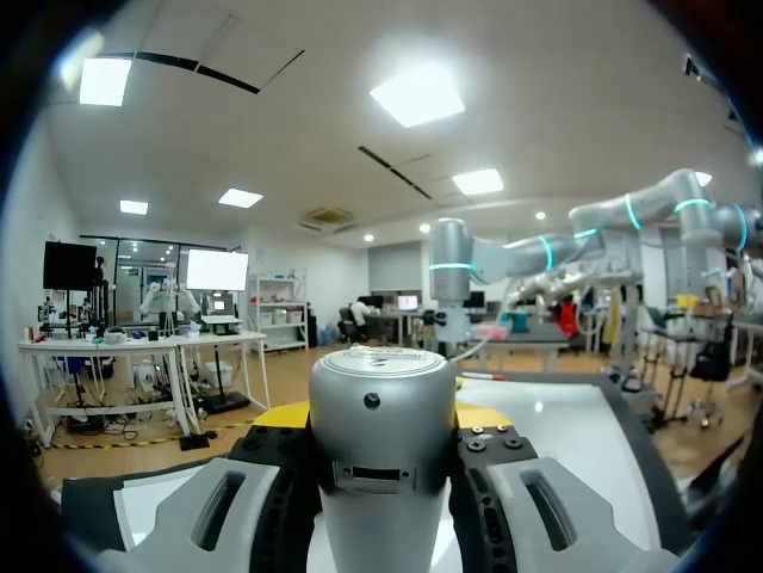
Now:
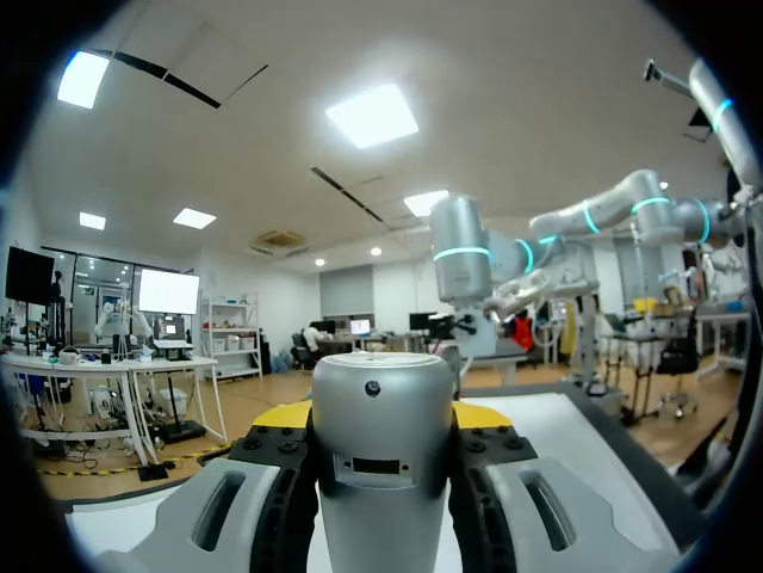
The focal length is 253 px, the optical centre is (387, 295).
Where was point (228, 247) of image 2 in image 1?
[275, 224]
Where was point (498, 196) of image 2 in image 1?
[547, 177]
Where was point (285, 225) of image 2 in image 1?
[333, 202]
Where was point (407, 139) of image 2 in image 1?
[453, 118]
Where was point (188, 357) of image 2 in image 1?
[236, 331]
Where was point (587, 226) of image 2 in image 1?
[629, 220]
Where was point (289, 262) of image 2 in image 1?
[337, 237]
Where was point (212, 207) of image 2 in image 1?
[258, 186]
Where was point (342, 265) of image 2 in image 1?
[391, 241]
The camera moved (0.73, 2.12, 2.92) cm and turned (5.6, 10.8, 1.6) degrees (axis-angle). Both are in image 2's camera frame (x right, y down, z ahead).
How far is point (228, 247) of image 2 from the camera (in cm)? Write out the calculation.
In image 1: (275, 224)
Lens distortion: too large to triangulate
Depth by eye ≈ 421.8 cm
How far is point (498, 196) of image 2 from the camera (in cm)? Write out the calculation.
In image 1: (547, 177)
Lens distortion: too large to triangulate
Depth by eye ≈ 309.4 cm
